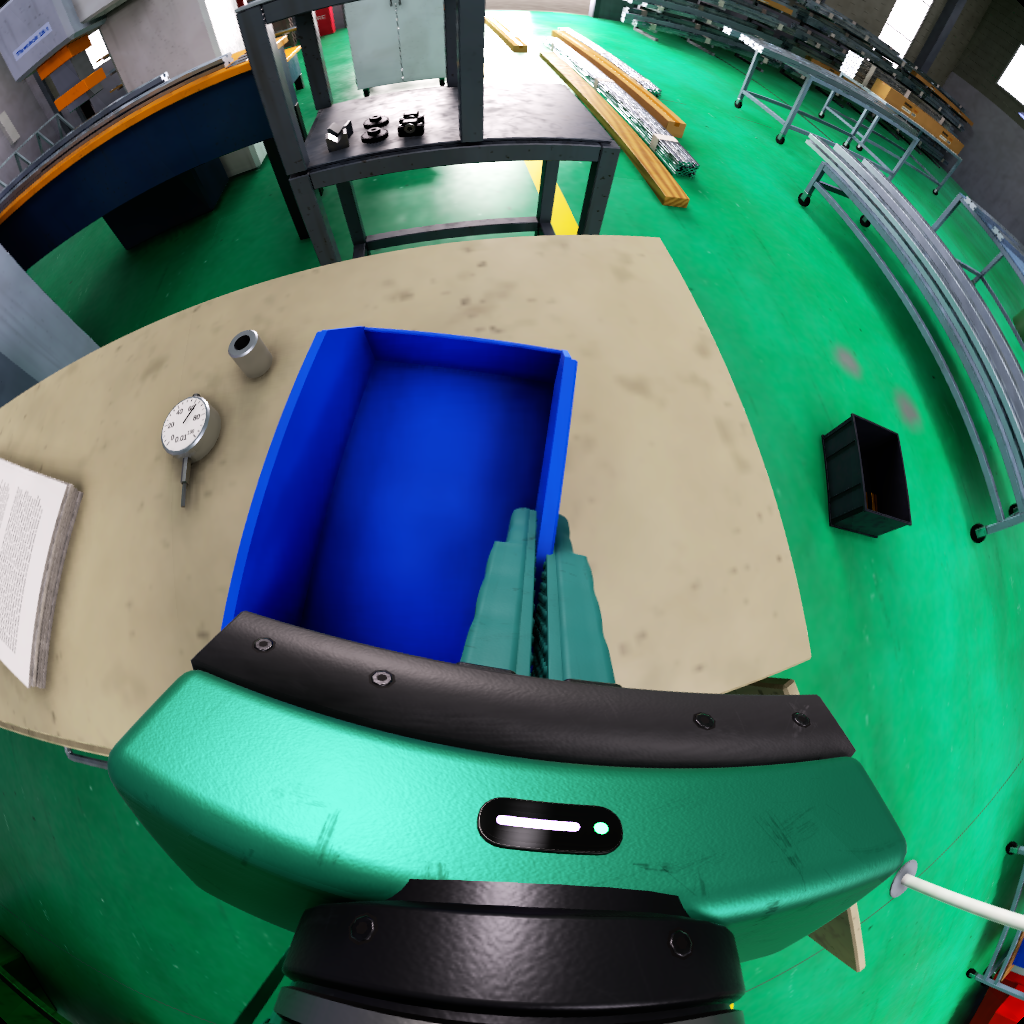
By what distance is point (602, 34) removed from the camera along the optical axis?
354.6 cm

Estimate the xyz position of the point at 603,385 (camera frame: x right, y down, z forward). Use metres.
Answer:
(0.073, -0.102, 0.333)

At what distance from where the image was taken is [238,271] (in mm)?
1657

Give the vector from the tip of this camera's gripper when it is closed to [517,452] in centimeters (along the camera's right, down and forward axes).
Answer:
(-0.9, -4.4, 3.2)

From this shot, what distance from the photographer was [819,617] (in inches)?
51.28

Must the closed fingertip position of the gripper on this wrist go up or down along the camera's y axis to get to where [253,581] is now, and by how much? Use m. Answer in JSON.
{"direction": "down", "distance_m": 0.019}

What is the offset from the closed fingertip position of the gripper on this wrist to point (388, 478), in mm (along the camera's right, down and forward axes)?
(-80, -29, 25)

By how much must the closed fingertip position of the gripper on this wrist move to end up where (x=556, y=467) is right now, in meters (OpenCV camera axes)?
(0.005, -0.028, -0.040)

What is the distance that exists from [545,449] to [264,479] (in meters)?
0.142

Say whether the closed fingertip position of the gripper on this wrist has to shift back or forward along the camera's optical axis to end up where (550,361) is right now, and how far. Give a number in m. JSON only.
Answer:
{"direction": "forward", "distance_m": 0.025}

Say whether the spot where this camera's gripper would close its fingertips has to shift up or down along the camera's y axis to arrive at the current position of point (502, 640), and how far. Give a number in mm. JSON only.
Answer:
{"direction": "down", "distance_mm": 21}

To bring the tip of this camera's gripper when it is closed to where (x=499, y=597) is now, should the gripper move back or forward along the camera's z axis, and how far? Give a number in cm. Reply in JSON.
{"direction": "back", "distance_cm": 8.6}

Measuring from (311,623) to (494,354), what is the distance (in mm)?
179

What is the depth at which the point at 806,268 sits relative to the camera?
187.1 centimetres

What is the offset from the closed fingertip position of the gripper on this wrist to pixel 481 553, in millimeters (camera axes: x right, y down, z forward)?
(-28, 11, 16)

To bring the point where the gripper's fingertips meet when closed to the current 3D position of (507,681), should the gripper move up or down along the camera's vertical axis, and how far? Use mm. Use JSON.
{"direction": "down", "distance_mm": 20}

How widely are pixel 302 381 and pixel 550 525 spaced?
0.128 m

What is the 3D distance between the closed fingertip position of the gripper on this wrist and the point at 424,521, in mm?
62

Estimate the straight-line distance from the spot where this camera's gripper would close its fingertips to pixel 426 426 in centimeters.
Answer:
9.2

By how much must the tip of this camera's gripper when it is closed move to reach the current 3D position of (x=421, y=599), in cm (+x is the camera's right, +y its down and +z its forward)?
(-5.8, 3.4, 0.8)
